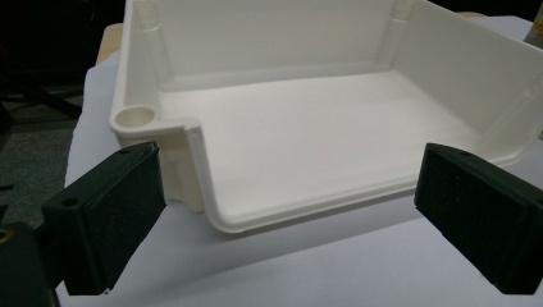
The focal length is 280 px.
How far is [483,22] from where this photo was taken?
53.5 centimetres

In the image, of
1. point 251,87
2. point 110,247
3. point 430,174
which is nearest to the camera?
point 110,247

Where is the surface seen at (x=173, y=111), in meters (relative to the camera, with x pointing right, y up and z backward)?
(-0.085, 0.036, -0.244)

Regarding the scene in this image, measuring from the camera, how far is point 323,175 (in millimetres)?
203

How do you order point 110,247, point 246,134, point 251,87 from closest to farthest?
point 110,247 < point 246,134 < point 251,87

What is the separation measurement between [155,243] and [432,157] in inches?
5.54

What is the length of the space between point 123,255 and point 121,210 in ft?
0.038

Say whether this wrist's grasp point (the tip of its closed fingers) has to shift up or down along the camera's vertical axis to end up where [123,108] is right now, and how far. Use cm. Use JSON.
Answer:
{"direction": "up", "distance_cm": 2.3}

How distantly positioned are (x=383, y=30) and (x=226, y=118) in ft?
0.732

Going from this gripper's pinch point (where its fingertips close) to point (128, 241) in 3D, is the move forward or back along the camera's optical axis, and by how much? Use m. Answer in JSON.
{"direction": "back", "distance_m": 0.041}

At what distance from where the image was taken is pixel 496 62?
0.232 metres

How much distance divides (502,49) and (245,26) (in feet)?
0.738

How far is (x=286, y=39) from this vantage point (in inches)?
11.49

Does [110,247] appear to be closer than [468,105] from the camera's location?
Yes

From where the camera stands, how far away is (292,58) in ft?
1.011

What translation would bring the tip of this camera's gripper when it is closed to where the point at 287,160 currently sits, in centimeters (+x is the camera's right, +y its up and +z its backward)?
(0.2, 0.1, -9.8)

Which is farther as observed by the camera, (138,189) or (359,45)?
(359,45)

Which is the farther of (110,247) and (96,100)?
(96,100)

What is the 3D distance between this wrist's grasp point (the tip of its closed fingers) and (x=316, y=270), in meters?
0.071

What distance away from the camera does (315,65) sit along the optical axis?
0.321 meters

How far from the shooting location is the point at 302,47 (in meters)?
0.305

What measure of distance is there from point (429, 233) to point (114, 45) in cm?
43.8

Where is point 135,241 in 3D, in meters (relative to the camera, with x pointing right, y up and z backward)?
(-0.036, -0.024, -0.074)

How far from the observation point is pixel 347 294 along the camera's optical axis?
143mm

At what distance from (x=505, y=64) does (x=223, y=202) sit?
251 mm

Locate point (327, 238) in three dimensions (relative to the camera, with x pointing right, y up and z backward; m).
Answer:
(0.034, -0.051, -0.165)

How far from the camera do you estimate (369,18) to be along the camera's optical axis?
309 mm
